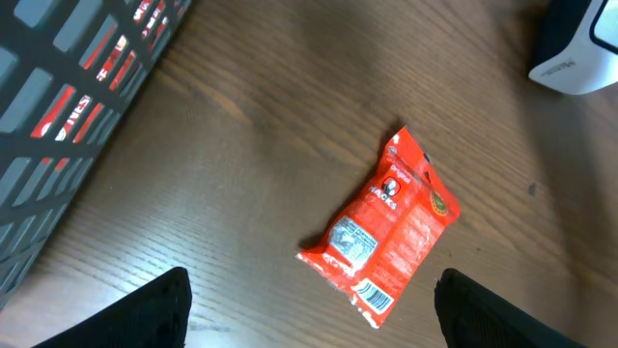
**Along the line the hand is pointing, how far ahead of the fingertips does the red packet lie?
A: 26.7 centimetres
B: 11.0 centimetres
C: 7.1 centimetres
D: 17.2 centimetres**
D

**how much left or right till im lined up with the red packet
A: left 6.5 centimetres
B: right 6.5 centimetres**
B

